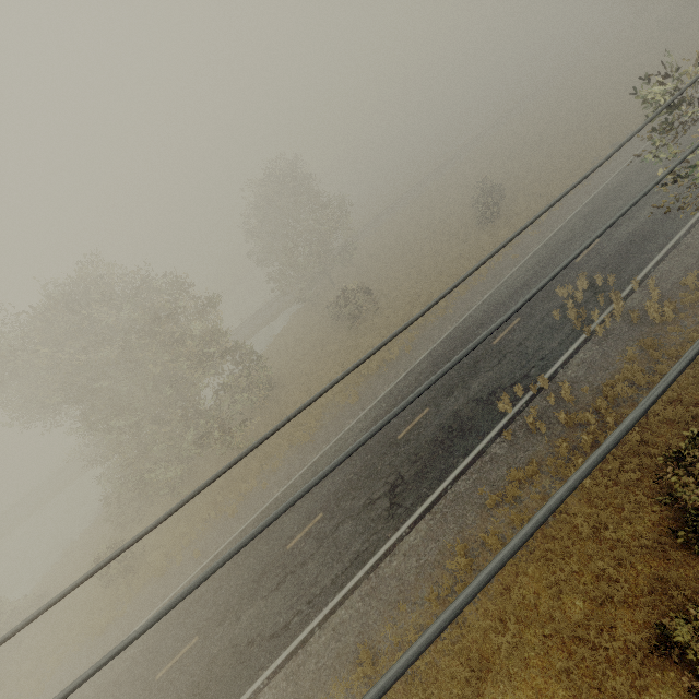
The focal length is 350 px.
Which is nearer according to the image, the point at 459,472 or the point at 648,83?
the point at 648,83

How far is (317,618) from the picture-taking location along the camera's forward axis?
44.1ft

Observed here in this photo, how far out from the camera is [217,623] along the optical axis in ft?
50.9

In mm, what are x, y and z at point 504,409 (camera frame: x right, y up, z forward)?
(6895, -2656, 15594)

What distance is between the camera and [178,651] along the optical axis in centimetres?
1552

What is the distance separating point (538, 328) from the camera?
18.3 metres

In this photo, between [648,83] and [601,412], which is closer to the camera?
[648,83]

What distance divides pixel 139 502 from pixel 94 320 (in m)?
15.0

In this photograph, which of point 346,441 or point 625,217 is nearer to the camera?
point 346,441

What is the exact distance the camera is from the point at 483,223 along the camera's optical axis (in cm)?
3117

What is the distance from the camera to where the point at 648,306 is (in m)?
15.6

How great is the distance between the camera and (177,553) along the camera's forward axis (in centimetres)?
2056

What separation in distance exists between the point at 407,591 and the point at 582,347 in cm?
1290

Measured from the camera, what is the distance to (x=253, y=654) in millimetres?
13680

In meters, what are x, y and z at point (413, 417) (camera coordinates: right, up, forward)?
(3.35, -3.58, 18.33)

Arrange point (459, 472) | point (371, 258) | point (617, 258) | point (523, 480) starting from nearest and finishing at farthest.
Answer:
point (523, 480)
point (459, 472)
point (617, 258)
point (371, 258)

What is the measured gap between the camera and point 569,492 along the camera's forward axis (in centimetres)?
244

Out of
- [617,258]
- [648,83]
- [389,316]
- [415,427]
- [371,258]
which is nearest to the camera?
[648,83]

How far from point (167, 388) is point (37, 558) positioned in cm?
2590
